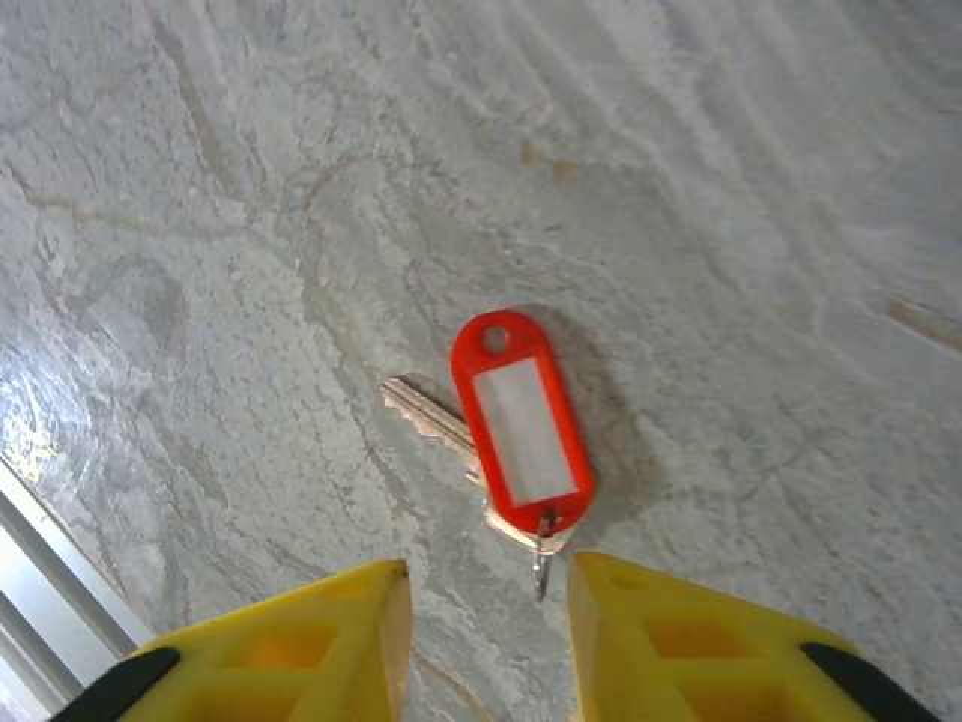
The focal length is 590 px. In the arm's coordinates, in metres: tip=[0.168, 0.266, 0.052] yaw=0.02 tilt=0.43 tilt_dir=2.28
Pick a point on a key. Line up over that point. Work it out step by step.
Key: at (519, 429)
Where the gripper would land: (532, 510)
Gap right in the picture ~ -0.004 m
Gap up in the picture ~ 0.016 m
Picture right, in the arm's axes = (cos(yaw), sin(yaw)) = (cos(0.02), sin(0.02)) = (1.000, 0.020)
Picture up, in the arm's axes = (-sin(yaw), cos(yaw)) = (-0.020, 1.000)
Move = gap right * picture right + gap up * picture up = -0.004 * (1.000, 0.020) + 0.016 * (-0.020, 1.000) = (-0.004, 0.016) m
Goal = tip + move = (0.168, 0.266) + (-0.004, 0.016) = (0.164, 0.282) m
Distance to move = sqrt((-0.004)**2 + 0.016**2) = 0.016 m
Lined up before the move (within 0.02 m)? 0.016 < 0.02, so yes
